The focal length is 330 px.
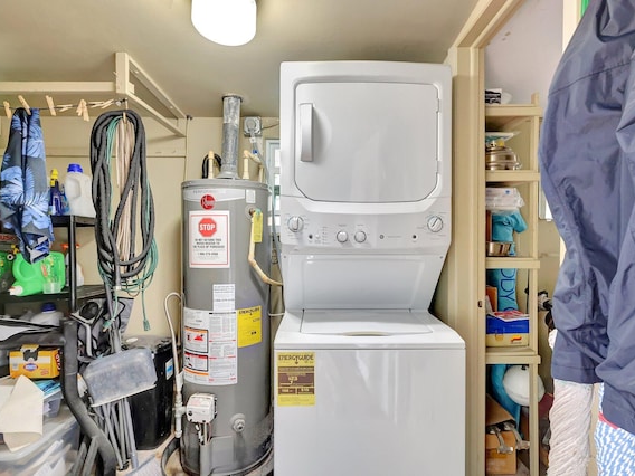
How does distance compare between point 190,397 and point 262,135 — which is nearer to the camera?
point 190,397

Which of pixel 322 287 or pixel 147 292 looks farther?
pixel 147 292

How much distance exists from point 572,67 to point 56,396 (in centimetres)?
201

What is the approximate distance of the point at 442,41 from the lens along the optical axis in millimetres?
1336

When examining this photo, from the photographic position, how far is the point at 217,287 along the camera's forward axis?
1.51 metres

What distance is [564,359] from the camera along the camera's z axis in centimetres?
66

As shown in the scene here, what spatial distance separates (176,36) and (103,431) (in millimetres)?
1642

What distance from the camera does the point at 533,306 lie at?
1.41 metres

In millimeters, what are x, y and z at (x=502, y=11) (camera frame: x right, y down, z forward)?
(610, -747, 1091)

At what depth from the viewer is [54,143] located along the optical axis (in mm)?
2130

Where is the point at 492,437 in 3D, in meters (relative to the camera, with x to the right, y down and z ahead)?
(0.75, 0.86, 1.42)

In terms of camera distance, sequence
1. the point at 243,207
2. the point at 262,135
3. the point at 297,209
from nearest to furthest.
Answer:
the point at 297,209 < the point at 243,207 < the point at 262,135

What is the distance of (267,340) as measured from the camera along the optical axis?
168 centimetres

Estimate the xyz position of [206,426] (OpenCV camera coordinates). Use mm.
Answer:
(-497, 840, 1468)

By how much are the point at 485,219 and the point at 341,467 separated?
3.61ft

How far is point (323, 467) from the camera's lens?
108 centimetres

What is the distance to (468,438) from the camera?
4.46 feet

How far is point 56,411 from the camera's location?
1.40m

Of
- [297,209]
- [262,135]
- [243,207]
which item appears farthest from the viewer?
[262,135]

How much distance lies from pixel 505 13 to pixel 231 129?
1314 millimetres

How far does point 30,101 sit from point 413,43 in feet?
6.69

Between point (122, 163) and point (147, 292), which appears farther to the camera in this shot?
point (147, 292)

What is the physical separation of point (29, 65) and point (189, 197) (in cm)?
94
